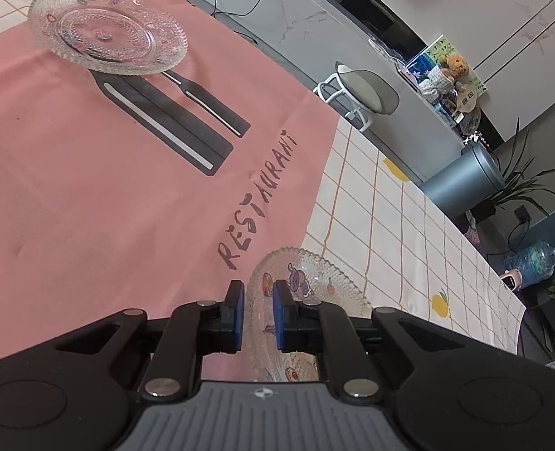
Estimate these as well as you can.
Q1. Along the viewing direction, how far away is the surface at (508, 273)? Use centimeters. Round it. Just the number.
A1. 141

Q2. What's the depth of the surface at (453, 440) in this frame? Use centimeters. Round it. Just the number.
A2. 4

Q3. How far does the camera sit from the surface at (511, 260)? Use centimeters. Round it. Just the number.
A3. 199

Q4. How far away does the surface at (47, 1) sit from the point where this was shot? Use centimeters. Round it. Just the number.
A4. 19

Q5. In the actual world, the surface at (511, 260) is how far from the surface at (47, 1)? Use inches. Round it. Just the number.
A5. 104

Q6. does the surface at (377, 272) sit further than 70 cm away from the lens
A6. no

